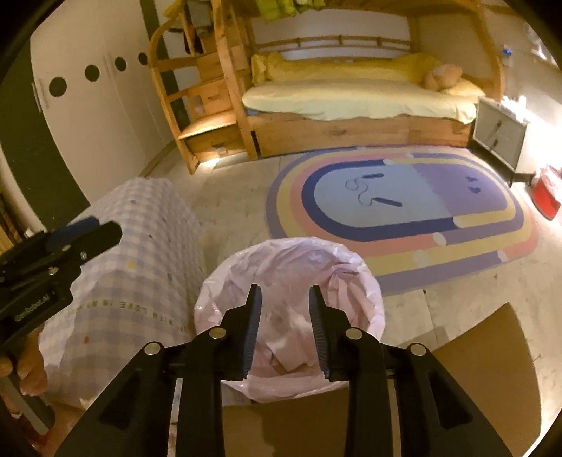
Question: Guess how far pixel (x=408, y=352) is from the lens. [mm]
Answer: That's 65 mm.

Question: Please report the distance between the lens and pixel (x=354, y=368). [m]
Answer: Approximately 0.064 m.

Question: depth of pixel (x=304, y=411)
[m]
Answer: Close to 0.178 m.

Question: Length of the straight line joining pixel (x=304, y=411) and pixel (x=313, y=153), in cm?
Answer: Looks like 122.9 cm.

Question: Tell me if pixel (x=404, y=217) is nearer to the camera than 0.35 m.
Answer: No

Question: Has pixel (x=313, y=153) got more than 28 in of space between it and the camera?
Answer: Yes

